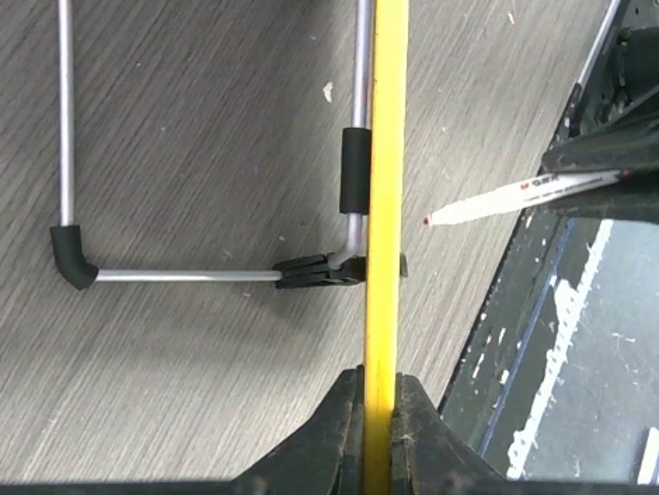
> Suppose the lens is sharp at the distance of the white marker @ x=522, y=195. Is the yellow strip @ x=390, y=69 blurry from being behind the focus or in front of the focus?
In front of the focus.
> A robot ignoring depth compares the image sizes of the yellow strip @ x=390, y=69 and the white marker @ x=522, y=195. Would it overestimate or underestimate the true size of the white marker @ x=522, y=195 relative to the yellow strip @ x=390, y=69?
Underestimate.
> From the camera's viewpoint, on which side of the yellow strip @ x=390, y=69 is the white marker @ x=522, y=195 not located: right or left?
Left.
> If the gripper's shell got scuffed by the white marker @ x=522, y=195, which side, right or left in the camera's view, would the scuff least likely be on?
Left.
